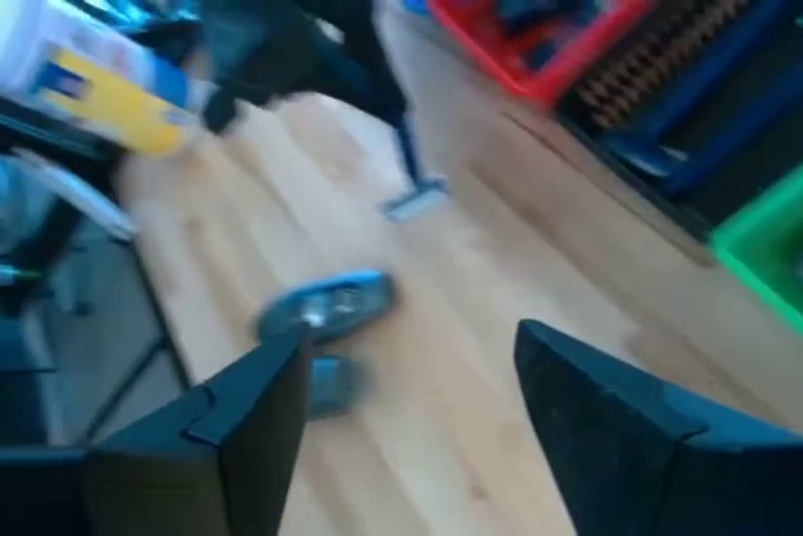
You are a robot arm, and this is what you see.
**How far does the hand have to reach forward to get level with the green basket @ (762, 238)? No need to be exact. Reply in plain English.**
The forward offset of the green basket from the gripper's fingertips along the gripper's axis is 106 mm.

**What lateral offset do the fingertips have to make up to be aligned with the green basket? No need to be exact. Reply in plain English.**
Seen from the wrist camera, the green basket is offset from the fingertips by 158 mm to the right.

